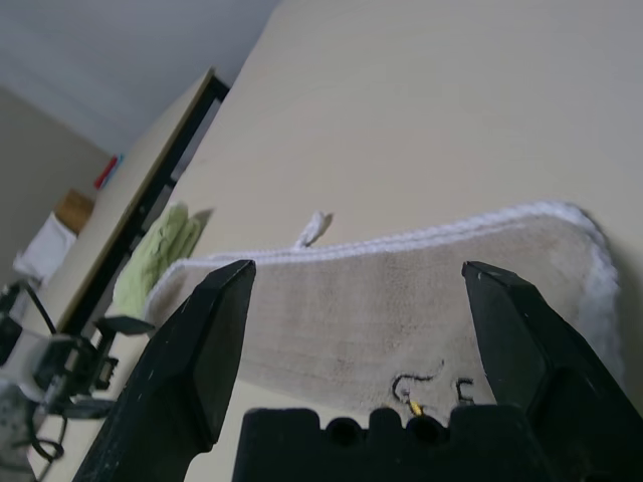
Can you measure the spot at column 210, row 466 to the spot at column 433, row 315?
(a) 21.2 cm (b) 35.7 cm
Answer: (a)
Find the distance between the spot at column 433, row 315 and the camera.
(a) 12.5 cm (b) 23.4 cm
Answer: (b)
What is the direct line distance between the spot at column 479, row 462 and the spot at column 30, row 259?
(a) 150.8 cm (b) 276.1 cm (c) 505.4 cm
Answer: (b)
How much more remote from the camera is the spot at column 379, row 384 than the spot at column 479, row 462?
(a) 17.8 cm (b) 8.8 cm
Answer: (a)
